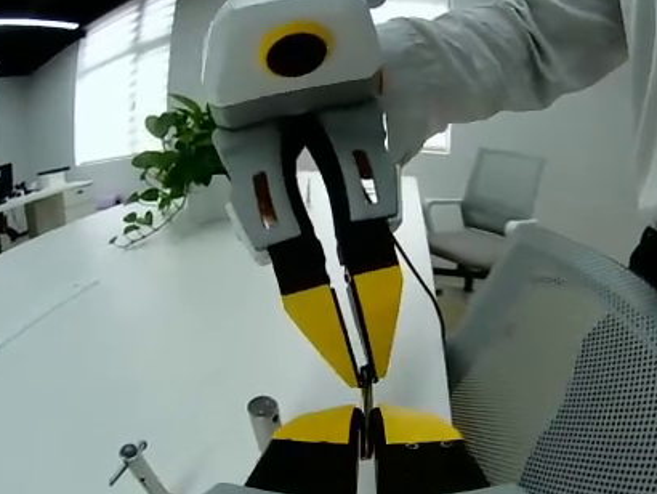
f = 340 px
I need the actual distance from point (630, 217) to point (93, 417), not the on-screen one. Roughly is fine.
10 feet
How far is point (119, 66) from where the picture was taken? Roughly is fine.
9 feet
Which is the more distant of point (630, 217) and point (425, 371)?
point (630, 217)
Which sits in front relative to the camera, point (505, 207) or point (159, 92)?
point (505, 207)
